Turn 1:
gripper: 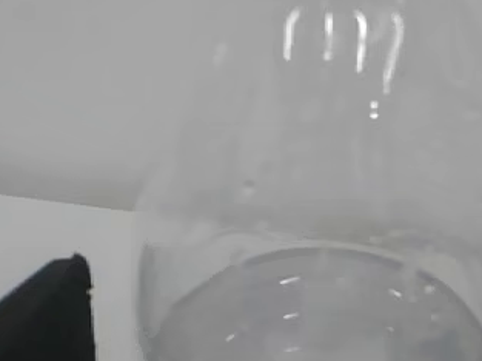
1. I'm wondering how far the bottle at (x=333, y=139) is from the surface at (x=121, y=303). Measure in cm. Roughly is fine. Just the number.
12
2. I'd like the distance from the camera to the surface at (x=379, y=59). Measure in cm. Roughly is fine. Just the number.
34
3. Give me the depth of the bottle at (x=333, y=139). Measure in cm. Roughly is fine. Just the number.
37
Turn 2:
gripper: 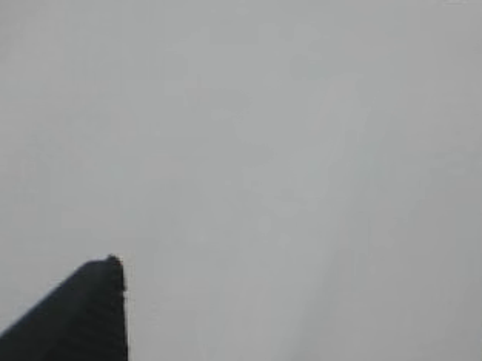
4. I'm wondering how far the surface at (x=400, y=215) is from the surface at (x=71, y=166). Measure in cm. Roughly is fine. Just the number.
18
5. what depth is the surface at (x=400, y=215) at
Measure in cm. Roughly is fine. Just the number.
39
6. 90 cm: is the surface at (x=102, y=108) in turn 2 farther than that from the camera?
No
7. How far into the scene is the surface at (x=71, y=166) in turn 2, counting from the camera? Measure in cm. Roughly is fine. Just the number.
42
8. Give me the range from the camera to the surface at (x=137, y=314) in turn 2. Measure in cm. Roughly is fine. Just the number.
37
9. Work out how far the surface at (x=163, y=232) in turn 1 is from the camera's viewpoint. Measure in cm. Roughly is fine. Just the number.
39
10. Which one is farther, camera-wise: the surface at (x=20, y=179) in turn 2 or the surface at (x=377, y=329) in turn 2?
surface at (x=20, y=179) in turn 2
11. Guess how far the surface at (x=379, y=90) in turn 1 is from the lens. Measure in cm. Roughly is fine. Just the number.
35
